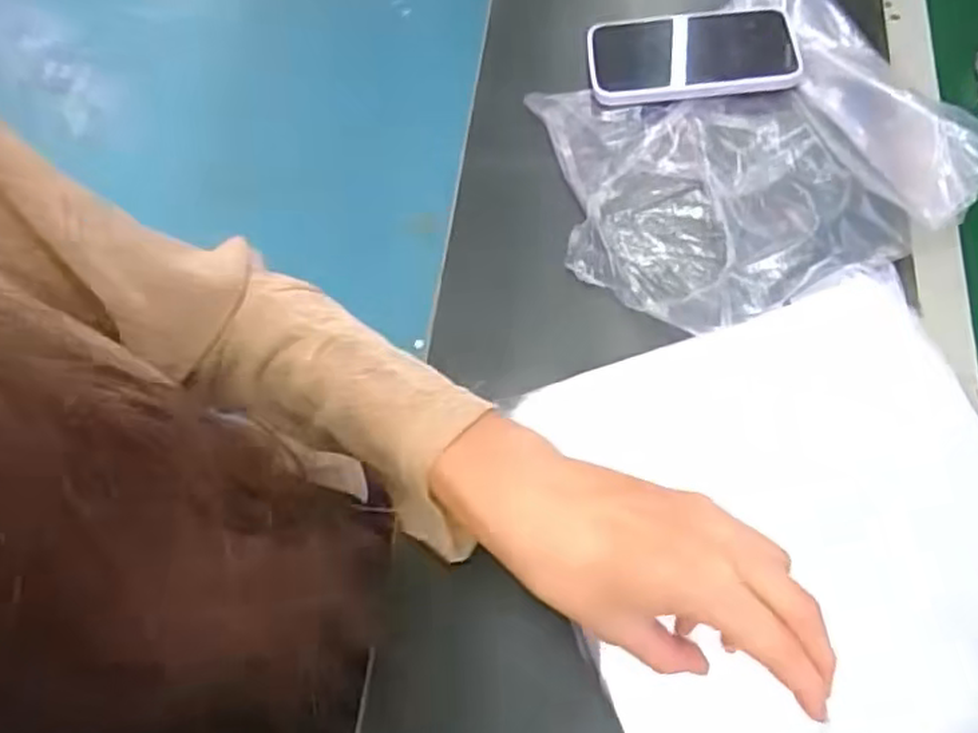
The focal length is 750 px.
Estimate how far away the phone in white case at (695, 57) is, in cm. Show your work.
Endpoints: (587, 69), (797, 48)
Actual span ~ 15.5 cm
Span in the image = sqrt((797 - 587)**2 + (69 - 48)**2) = 211 px
Distance = focal length * actual span / span in the image = 750 * 15.5 / 211 = 55.1 cm
